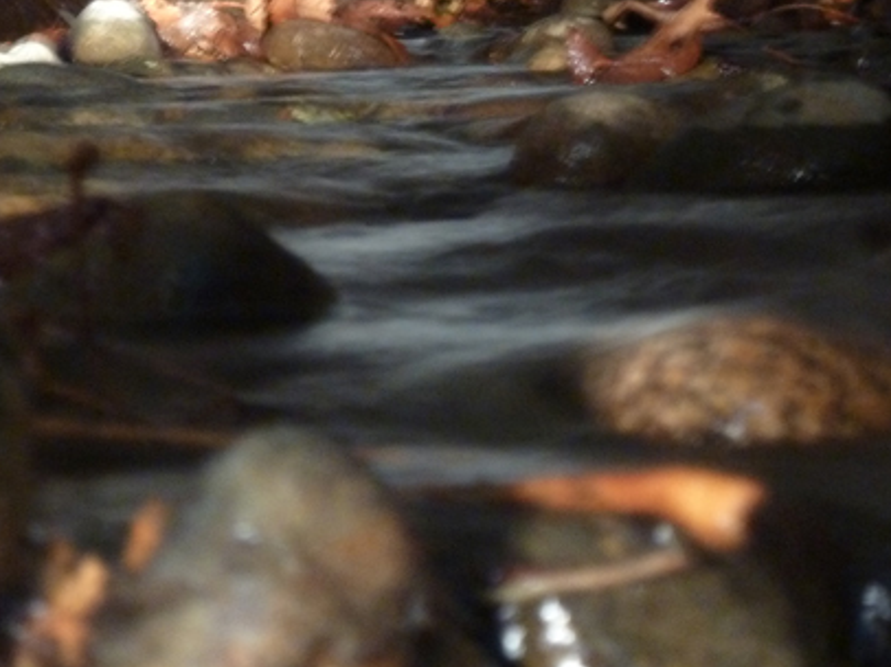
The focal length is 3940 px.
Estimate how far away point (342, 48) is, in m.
4.167
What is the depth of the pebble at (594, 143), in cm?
200.0
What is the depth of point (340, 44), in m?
4.167
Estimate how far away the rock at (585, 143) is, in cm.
200.0
